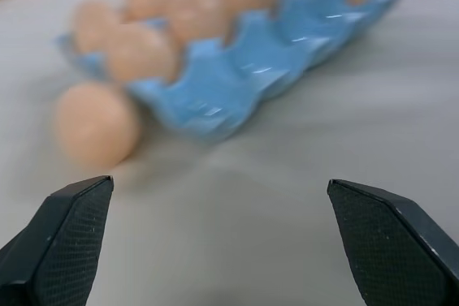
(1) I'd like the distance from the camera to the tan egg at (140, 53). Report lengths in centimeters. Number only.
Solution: 17
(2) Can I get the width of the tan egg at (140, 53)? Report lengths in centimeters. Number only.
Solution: 4
